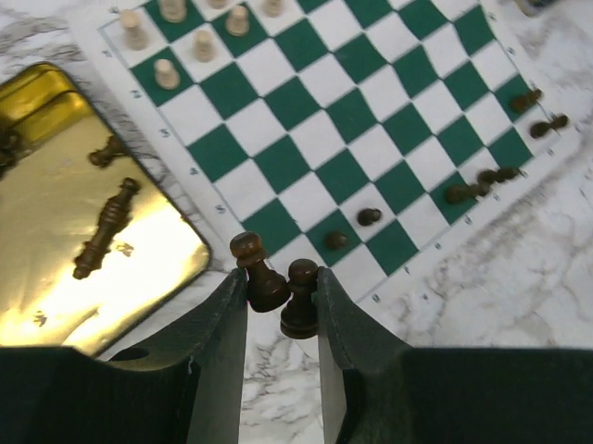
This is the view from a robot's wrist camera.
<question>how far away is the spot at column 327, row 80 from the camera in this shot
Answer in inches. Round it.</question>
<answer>around 13 in</answer>
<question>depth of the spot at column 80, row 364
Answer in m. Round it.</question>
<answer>around 0.04 m</answer>
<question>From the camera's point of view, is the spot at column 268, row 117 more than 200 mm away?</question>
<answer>yes</answer>
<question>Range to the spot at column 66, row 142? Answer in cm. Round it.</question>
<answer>around 30 cm</answer>
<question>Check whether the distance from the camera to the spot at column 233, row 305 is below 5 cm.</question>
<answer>no</answer>
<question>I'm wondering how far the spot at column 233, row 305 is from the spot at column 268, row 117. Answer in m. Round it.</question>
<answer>around 0.25 m</answer>
